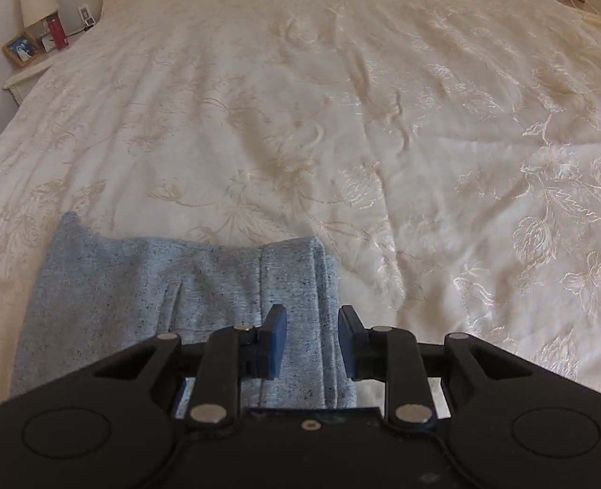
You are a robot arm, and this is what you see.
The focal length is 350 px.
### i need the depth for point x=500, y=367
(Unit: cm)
7.3 cm

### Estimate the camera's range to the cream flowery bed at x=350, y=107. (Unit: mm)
449 mm

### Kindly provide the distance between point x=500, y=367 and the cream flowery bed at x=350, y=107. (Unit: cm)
43.4 cm

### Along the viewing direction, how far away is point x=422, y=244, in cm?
32.2 cm

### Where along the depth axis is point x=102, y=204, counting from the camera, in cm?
38.2 cm

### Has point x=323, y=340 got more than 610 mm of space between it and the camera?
Nope

